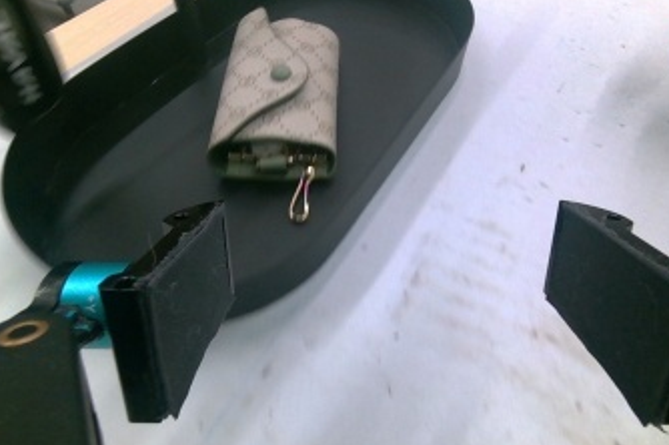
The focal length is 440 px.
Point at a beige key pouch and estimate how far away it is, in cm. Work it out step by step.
Location: (277, 95)
Edge pixels: (220, 92), (336, 96)
Apparent size = √((336 − 220)² + (96 − 92)²) = 116 px
Physical size ≈ 5.9 cm
Depth = focal length × physical size / apparent size = 440 × 5.9 / 116 = 22.4 cm
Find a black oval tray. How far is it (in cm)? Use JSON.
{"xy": [107, 171], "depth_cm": 21.8}
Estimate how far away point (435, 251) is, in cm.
20.5
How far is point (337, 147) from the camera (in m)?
0.239
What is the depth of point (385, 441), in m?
0.157
